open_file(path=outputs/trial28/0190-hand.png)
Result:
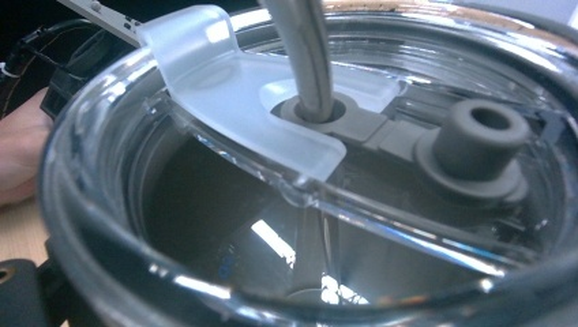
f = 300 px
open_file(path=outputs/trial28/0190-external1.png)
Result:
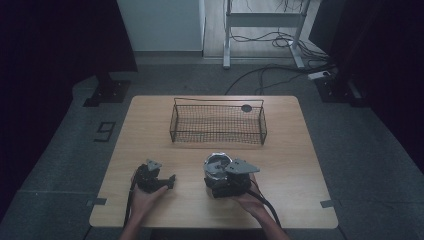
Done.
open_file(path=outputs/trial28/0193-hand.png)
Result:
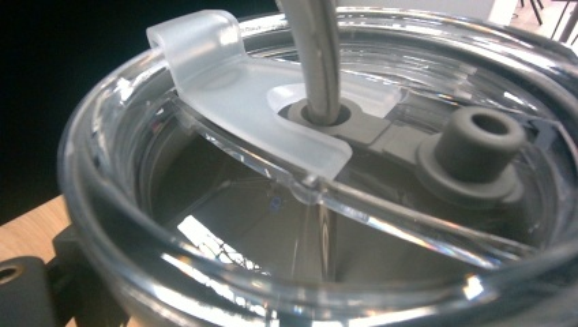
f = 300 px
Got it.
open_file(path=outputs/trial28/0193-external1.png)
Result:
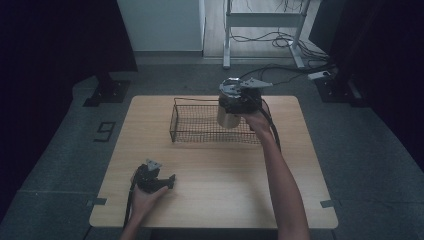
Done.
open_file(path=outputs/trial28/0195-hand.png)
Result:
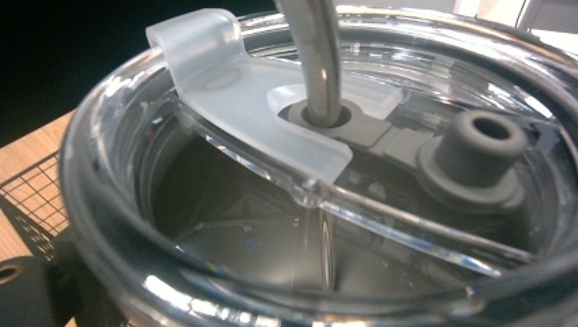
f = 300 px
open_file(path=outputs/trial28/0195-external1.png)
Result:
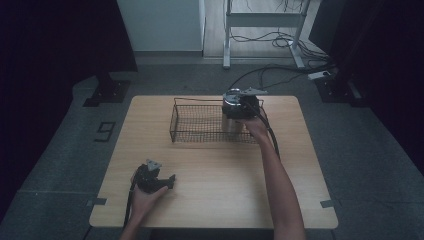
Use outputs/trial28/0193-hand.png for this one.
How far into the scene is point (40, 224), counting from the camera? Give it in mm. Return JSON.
{"estimate_mm": 406}
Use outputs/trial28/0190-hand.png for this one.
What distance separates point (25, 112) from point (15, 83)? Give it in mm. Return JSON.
{"estimate_mm": 33}
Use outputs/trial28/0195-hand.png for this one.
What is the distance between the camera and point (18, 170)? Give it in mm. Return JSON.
{"estimate_mm": 357}
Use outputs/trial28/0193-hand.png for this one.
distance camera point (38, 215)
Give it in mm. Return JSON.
{"estimate_mm": 419}
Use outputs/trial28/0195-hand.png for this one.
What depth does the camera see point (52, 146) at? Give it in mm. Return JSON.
{"estimate_mm": 386}
